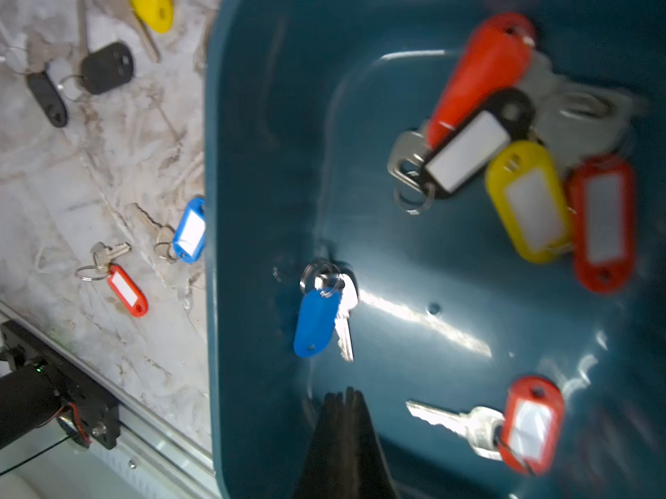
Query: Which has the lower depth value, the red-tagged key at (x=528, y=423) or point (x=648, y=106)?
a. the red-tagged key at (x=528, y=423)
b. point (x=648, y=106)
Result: b.
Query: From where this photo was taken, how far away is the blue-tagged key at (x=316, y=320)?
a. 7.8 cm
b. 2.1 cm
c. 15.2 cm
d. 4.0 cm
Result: c.
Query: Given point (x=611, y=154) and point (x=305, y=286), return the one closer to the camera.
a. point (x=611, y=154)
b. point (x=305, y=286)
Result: a.
